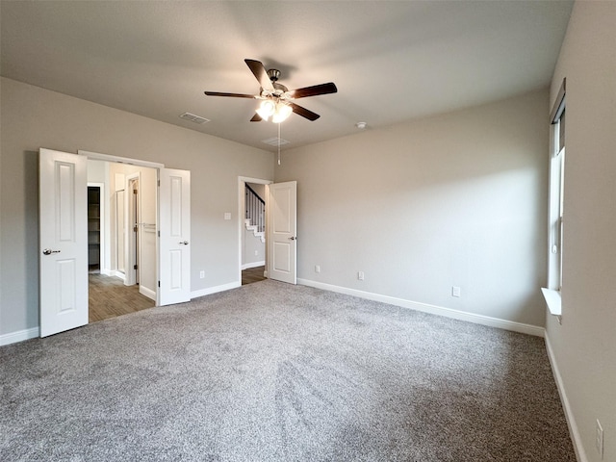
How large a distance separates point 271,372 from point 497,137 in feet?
11.9

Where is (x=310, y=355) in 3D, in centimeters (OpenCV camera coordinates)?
(2, 121, 243)

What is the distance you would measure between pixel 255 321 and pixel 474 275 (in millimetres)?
2891

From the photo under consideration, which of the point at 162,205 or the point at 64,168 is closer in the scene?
the point at 64,168

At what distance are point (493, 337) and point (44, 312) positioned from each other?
5011 mm

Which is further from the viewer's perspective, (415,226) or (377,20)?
(415,226)

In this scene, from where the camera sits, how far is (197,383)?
2006 millimetres

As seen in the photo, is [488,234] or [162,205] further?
[162,205]

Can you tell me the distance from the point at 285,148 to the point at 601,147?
15.3ft

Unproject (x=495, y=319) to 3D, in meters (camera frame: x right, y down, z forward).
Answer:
(2.32, 1.09, 3.12)

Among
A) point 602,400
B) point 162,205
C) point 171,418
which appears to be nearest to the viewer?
point 602,400

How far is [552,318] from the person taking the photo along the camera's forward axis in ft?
7.64

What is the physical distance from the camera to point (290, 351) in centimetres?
250

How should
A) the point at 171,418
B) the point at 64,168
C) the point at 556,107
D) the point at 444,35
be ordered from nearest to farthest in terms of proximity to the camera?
the point at 171,418, the point at 444,35, the point at 556,107, the point at 64,168

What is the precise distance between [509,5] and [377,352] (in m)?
2.93

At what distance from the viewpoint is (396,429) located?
157 cm

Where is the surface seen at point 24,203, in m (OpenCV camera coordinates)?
(-3.09, -0.30, 2.74)

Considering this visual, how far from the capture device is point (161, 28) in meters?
1.94

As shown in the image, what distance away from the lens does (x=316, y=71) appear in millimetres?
2494

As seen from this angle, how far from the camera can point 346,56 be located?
7.41 ft

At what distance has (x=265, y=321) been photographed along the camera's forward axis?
323 cm

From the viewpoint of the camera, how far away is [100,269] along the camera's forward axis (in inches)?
244

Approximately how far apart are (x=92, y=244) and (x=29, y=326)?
5014 millimetres
